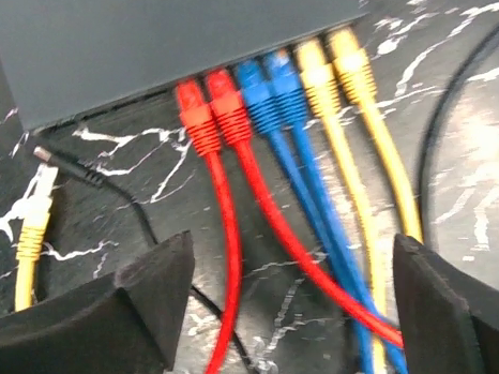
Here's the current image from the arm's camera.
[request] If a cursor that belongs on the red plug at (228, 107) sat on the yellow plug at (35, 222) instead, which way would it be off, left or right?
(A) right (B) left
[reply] (B) left
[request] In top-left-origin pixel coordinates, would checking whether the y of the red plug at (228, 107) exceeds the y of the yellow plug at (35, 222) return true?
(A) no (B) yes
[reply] (A) no
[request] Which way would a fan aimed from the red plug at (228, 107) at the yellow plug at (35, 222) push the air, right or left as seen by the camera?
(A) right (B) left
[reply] (B) left
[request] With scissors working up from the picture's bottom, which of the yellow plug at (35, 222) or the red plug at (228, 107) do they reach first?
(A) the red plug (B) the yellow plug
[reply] (B) the yellow plug
